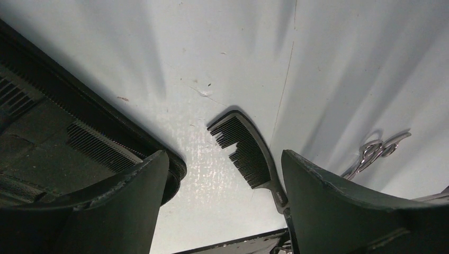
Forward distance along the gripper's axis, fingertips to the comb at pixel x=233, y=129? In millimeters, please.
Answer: 42 mm ahead.
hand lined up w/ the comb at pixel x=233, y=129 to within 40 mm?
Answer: yes
